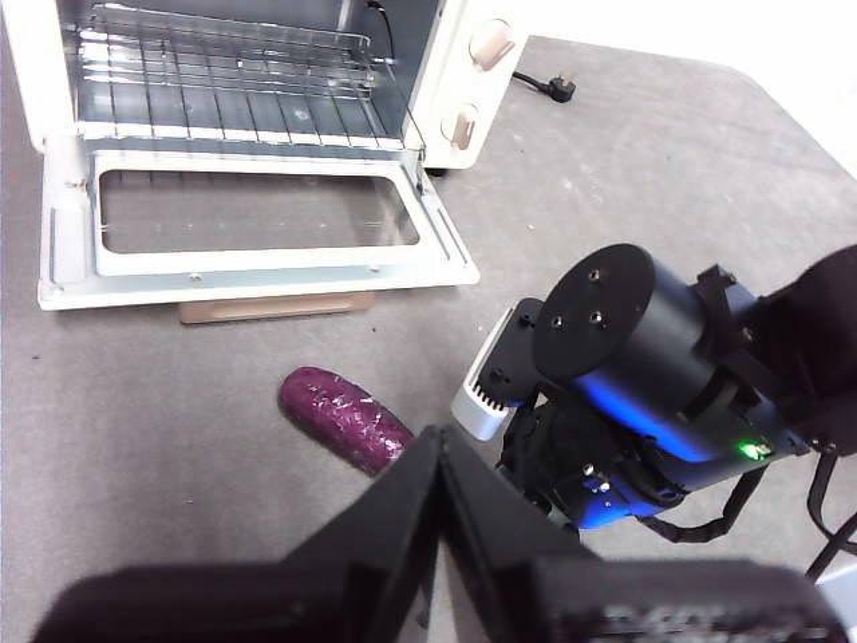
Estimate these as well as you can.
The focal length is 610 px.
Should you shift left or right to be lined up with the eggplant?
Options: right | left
left
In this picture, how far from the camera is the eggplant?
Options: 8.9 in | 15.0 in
15.0 in
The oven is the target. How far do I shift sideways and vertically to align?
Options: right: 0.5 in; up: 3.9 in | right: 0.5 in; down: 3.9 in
right: 0.5 in; up: 3.9 in
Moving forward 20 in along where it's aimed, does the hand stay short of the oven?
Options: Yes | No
No
